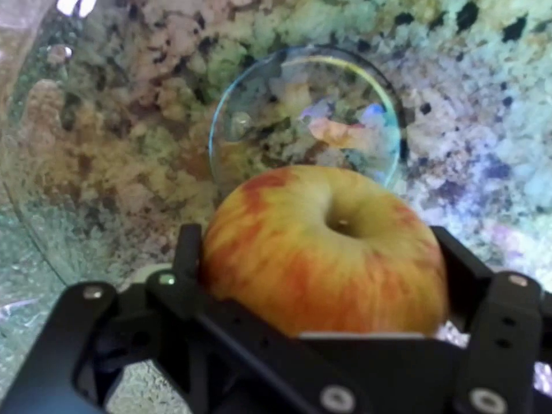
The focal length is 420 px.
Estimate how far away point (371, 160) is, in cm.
19.8
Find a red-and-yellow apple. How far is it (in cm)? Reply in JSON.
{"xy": [318, 271], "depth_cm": 11.2}
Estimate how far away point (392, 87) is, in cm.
18.8
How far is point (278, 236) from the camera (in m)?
0.121
